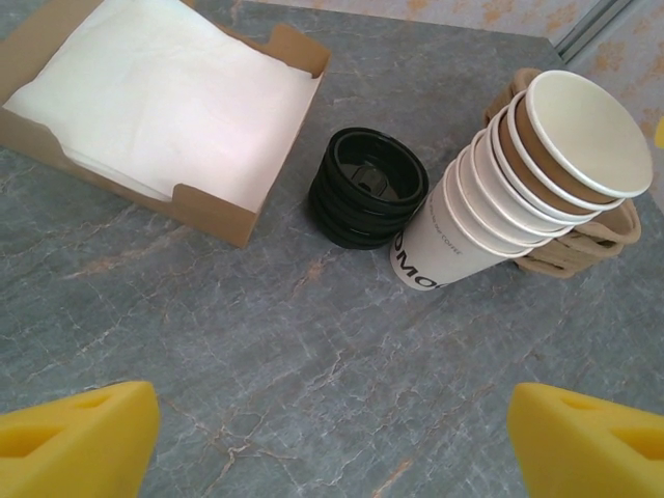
If the gripper must move away from the cup, should it shift right or left in this view?
=> Left.
If the gripper pushed the cup sideways away from itself, which way would the cup slide, right or left, from the camera's view?
=> Right.
Which way should the gripper drift, right or left, to steer clear of the cardboard box at pixel (37, 38)?
=> Right.
